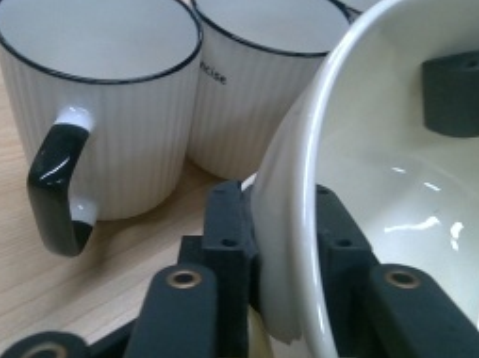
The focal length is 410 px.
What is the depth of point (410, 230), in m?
0.16
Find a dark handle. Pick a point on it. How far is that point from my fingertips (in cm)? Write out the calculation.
Where the fingertips would meet: at (260, 218), depth ≈ 11.4 cm
Dark handle: at (65, 232), depth ≈ 15.3 cm
Ahead = object depth - fingertip depth = 15.3 - 11.4 = 3.9 cm
Right of the fingertips ≈ -7.0 cm
Down from the fingertips ≈ 0.8 cm
Total distance = √(ahead² + right² + down²) = √(3.9² + (-7.0)² + 0.8²) = 8.1 cm
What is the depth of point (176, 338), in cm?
5.6
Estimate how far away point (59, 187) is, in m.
0.14
